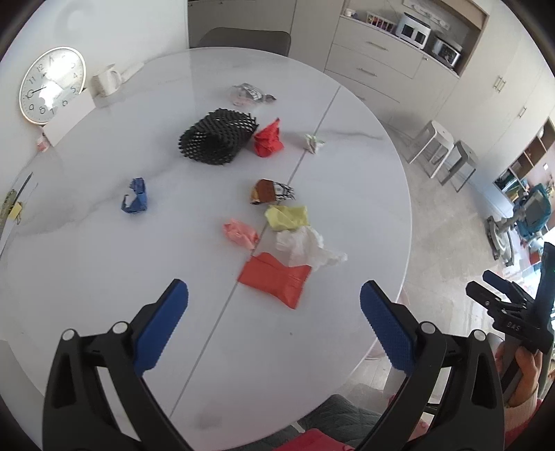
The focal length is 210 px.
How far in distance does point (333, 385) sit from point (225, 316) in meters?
0.172

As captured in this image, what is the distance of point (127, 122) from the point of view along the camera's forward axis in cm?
39.2

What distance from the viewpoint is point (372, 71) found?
140.4 centimetres

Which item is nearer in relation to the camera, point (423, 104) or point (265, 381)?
point (265, 381)

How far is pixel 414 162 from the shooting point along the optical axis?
64.30 inches

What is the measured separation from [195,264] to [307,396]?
23.2 centimetres

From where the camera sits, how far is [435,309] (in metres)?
1.042

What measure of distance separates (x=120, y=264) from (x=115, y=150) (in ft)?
0.880

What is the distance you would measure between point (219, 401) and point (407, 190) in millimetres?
496

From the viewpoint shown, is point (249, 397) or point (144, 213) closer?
point (249, 397)

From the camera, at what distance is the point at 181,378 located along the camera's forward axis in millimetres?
199

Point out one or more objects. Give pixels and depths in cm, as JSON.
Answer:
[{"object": "white oval worktop", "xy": [347, 139], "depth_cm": 43.0}, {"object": "flat red wrapper", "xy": [276, 283], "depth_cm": 25.1}]

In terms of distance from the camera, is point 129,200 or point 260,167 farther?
point 260,167

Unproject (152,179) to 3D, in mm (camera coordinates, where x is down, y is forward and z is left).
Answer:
(-80, 323, 210)

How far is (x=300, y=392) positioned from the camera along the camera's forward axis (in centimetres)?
20.9

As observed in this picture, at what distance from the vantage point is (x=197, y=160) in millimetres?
343

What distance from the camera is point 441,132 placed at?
1.264m

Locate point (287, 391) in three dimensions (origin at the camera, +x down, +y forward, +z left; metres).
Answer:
(0.208, 0.208, -0.017)
